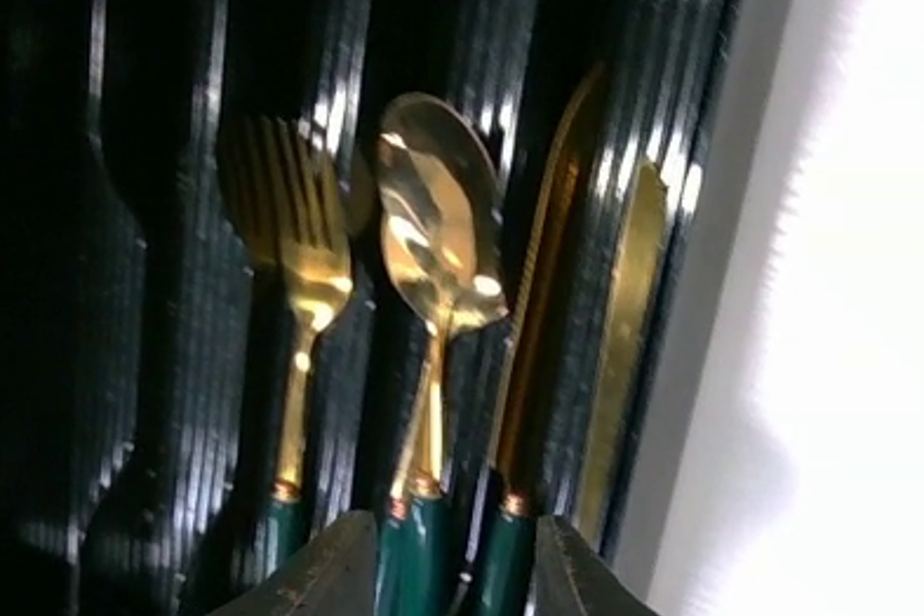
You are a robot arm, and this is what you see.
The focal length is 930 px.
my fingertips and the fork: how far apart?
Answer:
14.1 cm
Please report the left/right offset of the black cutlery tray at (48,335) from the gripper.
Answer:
left by 14.2 cm
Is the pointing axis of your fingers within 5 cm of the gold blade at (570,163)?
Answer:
yes
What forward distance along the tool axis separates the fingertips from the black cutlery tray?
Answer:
13.5 cm
